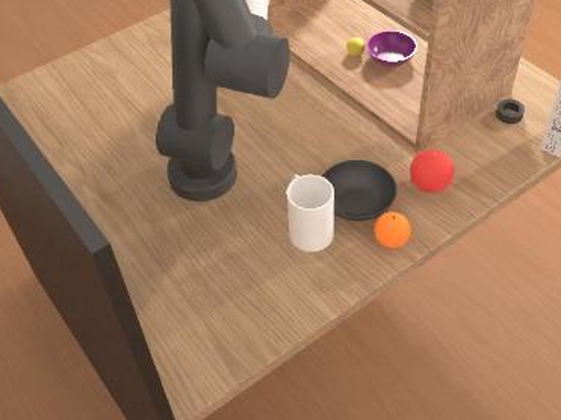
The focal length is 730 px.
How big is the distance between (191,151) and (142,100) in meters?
0.330

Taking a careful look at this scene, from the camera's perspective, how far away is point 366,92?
1.483 m

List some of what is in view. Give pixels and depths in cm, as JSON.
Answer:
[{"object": "bowl", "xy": [360, 189], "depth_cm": 132.8}]

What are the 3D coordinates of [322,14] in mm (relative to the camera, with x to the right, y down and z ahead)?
(97, -451, 1663)

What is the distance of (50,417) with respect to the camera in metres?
1.761

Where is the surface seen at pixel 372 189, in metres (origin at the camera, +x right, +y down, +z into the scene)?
(0.167, -0.038, 1.324)

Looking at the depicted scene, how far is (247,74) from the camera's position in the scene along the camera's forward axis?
1115mm

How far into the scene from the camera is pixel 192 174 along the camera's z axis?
1.314m

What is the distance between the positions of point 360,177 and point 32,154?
68.3 cm

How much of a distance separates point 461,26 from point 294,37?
1.620ft

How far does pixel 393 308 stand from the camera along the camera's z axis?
1907mm

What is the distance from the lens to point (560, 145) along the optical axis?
4.397 feet

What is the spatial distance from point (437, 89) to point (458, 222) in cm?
23.8

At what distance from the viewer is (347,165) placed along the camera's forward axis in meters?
1.329

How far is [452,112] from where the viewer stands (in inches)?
54.04
